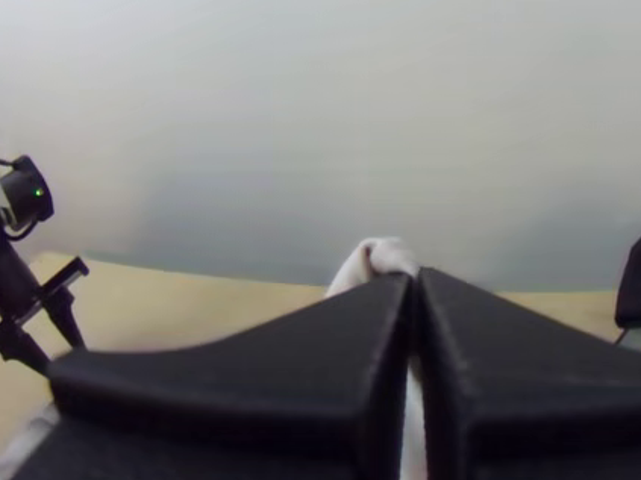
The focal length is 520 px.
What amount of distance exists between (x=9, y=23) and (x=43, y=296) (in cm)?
64.5

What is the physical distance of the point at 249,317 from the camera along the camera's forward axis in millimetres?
610

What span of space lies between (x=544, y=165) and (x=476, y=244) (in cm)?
14.3

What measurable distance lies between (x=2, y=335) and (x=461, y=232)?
0.555 meters

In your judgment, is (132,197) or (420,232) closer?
(420,232)

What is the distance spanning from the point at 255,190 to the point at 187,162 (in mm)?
124

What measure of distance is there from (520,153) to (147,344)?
49.8 centimetres

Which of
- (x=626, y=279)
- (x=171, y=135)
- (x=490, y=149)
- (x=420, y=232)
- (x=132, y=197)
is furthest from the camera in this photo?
(x=132, y=197)

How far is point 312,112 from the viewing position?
2.115ft

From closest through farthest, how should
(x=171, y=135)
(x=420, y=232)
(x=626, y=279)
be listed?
(x=626, y=279) → (x=420, y=232) → (x=171, y=135)

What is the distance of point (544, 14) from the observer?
1.534 ft

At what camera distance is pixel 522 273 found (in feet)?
2.129

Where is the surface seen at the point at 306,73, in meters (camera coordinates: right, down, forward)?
(-0.020, -0.203, 0.619)

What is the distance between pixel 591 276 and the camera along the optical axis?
0.610 metres

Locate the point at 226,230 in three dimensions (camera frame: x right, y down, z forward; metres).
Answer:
(-0.149, -0.011, 0.821)

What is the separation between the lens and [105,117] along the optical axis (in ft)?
2.666

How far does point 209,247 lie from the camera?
0.859m

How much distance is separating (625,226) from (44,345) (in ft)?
2.522

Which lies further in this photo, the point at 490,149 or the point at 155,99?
the point at 155,99

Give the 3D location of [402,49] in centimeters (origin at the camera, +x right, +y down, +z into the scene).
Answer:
(8.9, -21.4, 55.3)

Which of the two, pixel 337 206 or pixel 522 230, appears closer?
pixel 522 230

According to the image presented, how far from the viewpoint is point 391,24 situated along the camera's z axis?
0.542 meters

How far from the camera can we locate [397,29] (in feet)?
1.780
